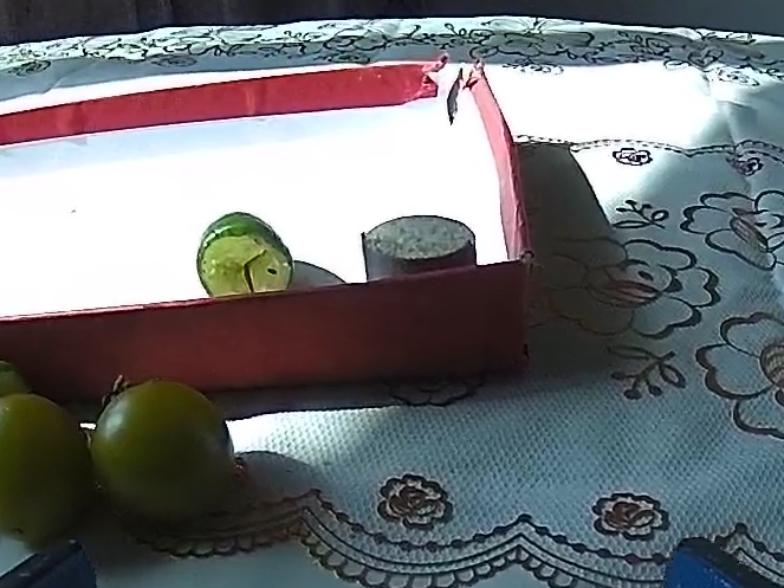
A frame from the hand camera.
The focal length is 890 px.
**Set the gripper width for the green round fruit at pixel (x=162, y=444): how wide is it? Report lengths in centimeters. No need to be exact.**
3 cm.

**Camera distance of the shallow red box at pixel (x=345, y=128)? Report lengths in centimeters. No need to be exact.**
40 cm.

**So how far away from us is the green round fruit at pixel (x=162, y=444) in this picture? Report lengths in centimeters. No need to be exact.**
20 cm.

